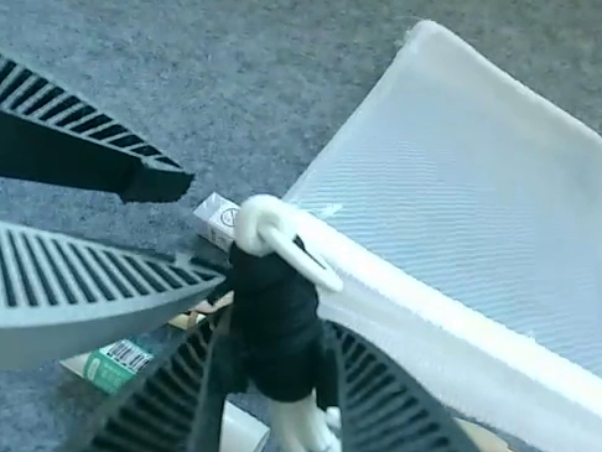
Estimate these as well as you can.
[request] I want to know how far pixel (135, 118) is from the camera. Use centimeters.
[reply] 30.0 cm.
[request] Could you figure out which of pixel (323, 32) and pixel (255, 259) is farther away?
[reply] Pixel (323, 32).
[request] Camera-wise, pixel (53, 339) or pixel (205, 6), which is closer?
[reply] Pixel (53, 339).
